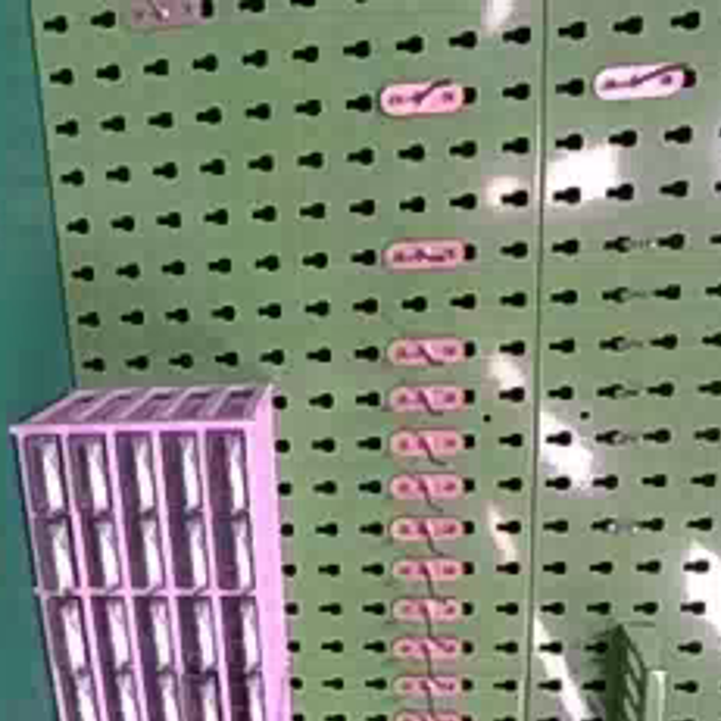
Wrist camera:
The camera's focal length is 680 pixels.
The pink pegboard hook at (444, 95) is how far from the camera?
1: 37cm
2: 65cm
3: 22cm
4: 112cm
2
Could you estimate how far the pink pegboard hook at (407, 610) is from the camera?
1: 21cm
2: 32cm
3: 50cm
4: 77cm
4
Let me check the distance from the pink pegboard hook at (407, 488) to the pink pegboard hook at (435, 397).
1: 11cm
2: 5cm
1
